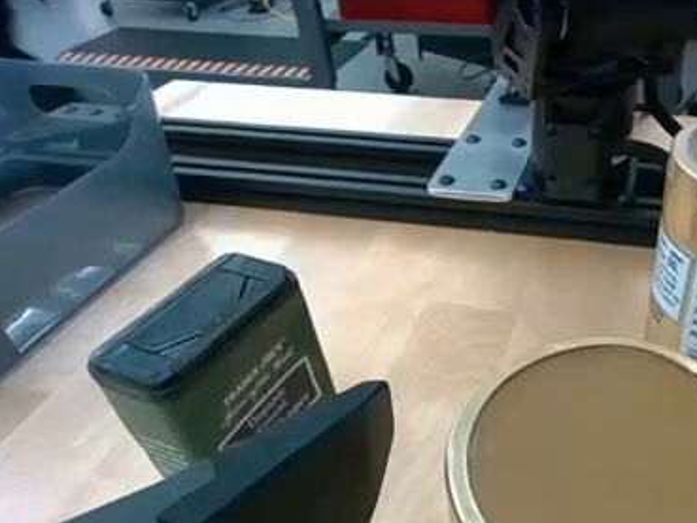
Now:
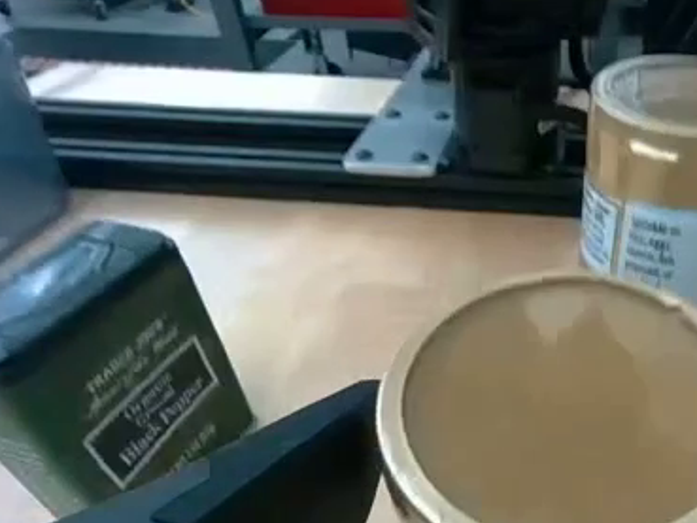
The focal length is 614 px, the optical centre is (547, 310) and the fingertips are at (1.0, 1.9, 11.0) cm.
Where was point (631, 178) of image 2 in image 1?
out of view
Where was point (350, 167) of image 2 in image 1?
[434, 191]
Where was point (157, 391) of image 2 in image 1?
[274, 404]
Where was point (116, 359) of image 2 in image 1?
[246, 377]
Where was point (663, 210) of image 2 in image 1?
out of view
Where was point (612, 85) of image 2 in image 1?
[691, 144]
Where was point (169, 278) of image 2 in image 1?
[290, 307]
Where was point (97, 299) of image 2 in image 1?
[236, 326]
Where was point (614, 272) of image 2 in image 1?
[683, 317]
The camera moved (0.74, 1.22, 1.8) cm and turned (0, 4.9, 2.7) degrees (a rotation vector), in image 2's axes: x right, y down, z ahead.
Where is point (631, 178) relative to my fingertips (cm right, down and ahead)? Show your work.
Match in image 1: out of view, so can't triangulate
Depth ≈ 17.3 cm
Right of the camera = (x − centre x) × depth / focal length = (631 − 547) × 17.3 / 614 = 2.4 cm
Down from the camera = (y − centre y) × depth / focal length = (178 − 310) × 17.3 / 614 = -3.7 cm
From the fingertips = (right, down, depth) − fingertips = (2.4, -3.7, 17.3) − (1.0, 1.9, 11.0) = (1.4, -5.6, 6.3) cm
Between the fingers? no
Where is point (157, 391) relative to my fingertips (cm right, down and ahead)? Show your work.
Match in image 1: (274, 404)
Lens distortion: small
With the camera's turn undone = (274, 404) rotated by (0, -4.9, -2.7) degrees = (214, 423)
Disparity in x = 214 − 157 = 57 px
Pixels from centre = 214 − 547 = -333 px
Depth = (focal length × move right − pixels from centre × move ahead) / disparity = (614 × 0.74 − (-333) × 1.8) / 57 = (454.36 − (-599.4)) / 57 = 1053.76 / 57 = 18.5 cm
Right of the camera = (x − centre x) × depth / focal length = (157 − 547) × 18.5 / 614 = -11.8 cm
Down from the camera = (y − centre y) × depth / focal length = (391 − 310) × 18.5 / 614 = 2.4 cm
From the fingertips = (right, down, depth) − fingertips = (-11.8, 2.4, 18.5) − (1.0, 1.9, 11.0) = (-12.8, 0.5, 7.5) cm
Between the fingers? no
